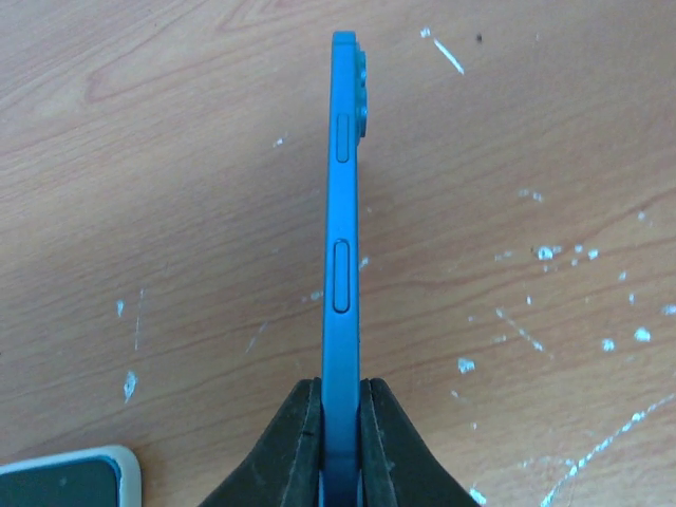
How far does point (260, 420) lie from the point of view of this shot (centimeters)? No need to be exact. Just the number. 17
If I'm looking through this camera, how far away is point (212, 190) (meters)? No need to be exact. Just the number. 0.21
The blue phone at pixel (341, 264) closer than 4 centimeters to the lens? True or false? false
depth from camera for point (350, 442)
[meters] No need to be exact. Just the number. 0.08
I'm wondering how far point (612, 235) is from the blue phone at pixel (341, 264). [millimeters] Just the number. 131
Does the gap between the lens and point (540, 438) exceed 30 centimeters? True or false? false
